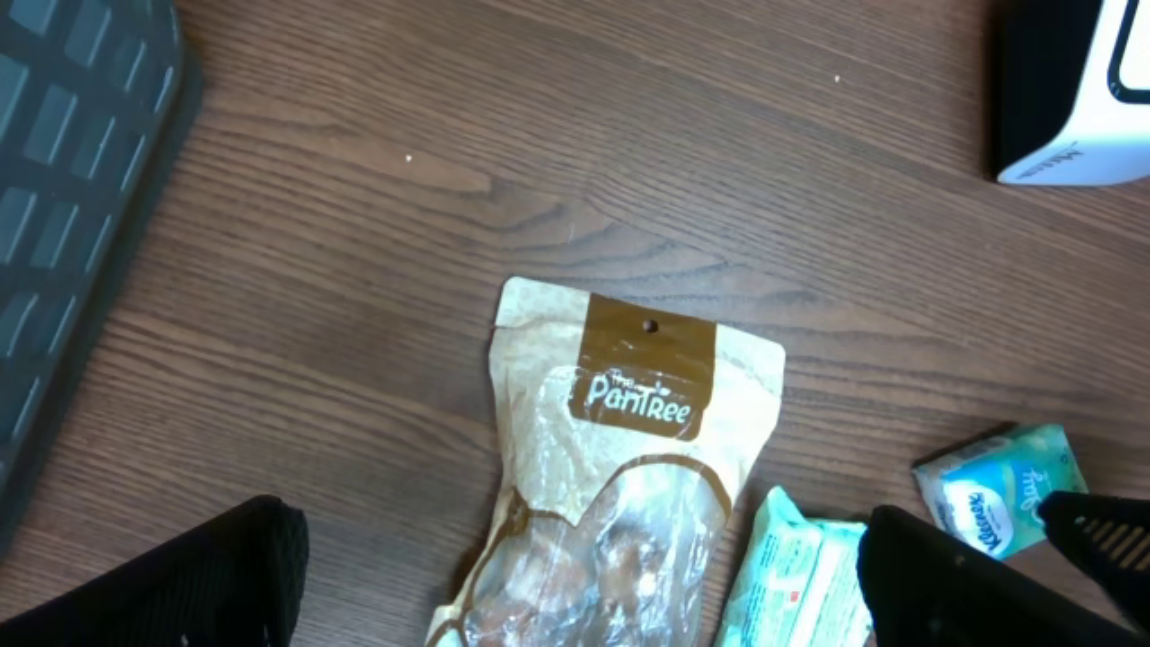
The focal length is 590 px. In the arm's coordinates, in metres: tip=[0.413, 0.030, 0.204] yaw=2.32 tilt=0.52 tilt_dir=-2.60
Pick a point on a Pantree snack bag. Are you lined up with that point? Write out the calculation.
Pantree snack bag: pixel (636, 387)
Where the gripper would land: (529, 415)
Gap right in the picture ≈ 0.051 m
Gap up in the picture ≈ 0.012 m
Picture right, in the arm's axes = (cos(yaw), sin(yaw)) = (cos(2.32), sin(2.32)) = (-0.681, 0.732)
Picture up, in the arm's axes = (-sin(yaw), cos(yaw)) = (-0.732, -0.681)
Move = gap right × picture right + gap up × picture up = 0.051 × (-0.681, 0.732) + 0.012 × (-0.732, -0.681) = (-0.044, 0.029) m
New position = tip + move = (0.413, 0.030) + (-0.044, 0.029) = (0.369, 0.059) m
Length of the move = √((-0.044)² + 0.029²) = 0.053 m
Lined up (within 0.02 m)? 0.053 ≥ 0.02, so no
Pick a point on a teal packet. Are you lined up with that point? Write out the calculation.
Teal packet: pixel (989, 484)
Where the gripper would land: (529, 415)
Gap right in the picture ≈ 0.236 m
Gap up in the picture ≈ -0.037 m
Picture right, in the arm's axes = (cos(yaw), sin(yaw)) = (cos(2.32), sin(2.32)) = (-0.681, 0.732)
Picture up, in the arm's axes = (-sin(yaw), cos(yaw)) = (-0.732, -0.681)
Move = gap right × picture right + gap up × picture up = 0.236 × (-0.681, 0.732) + (-0.037) × (-0.732, -0.681) = (-0.134, 0.198) m
New position = tip + move = (0.413, 0.030) + (-0.134, 0.198) = (0.279, 0.228) m
Length of the move = √((-0.134)² + 0.198²) = 0.239 m
Lined up (within 0.02 m)? 0.239 ≥ 0.02, so no
